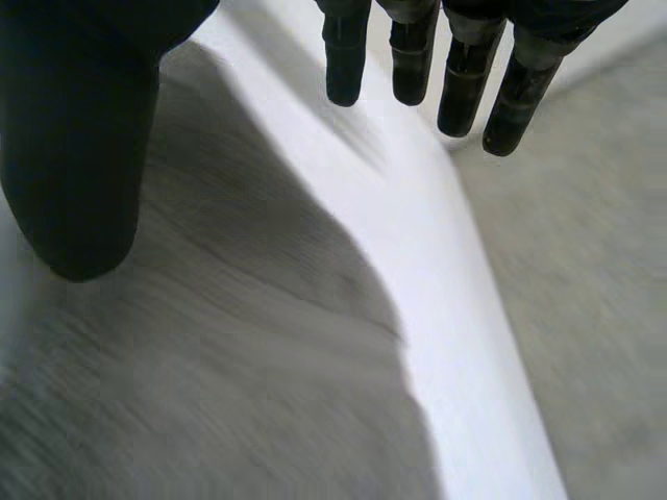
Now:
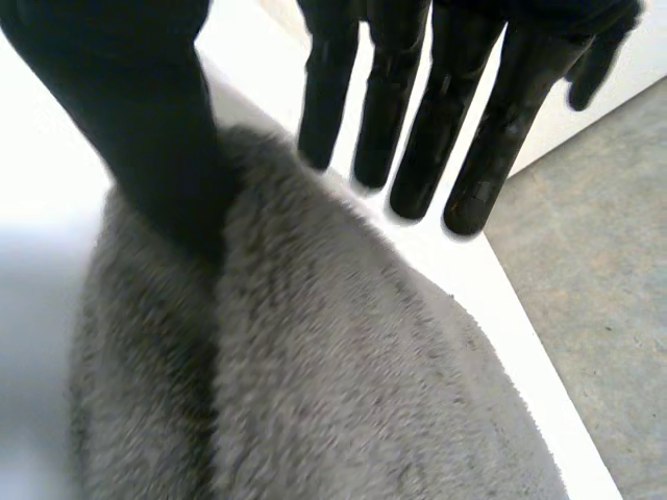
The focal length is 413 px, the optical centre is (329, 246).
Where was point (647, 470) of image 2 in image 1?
[570, 405]
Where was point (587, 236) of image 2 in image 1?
[556, 190]
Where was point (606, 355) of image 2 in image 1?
[553, 303]
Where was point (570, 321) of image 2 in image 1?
[527, 269]
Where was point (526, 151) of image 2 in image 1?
hidden
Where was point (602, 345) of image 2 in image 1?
[552, 293]
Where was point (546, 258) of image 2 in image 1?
[514, 208]
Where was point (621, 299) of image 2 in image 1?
[577, 252]
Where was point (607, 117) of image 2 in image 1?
[596, 70]
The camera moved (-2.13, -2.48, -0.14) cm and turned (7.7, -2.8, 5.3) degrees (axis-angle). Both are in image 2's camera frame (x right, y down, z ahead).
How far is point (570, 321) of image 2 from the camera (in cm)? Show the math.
In image 1: (527, 269)
Lens distortion: small
Corrected for the turn = (527, 269) rotated by (-7.7, 2.8, -5.3) degrees = (559, 306)
Shift in y = 306 − 321 = -15 px
Pixels from centre = 306 − 246 = 60 px
Depth = (focal length × move down − pixels from centre × move ahead) / shift = (413 × (-2.48) − 60 × (-0.14)) / (-15) = (-1024.24 − (-8.4)) / (-15) = -1015.84 / (-15) = 67.7 cm
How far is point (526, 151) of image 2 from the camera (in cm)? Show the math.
In image 1: hidden, so can't triangulate
Estimated depth ≈ 81.2 cm
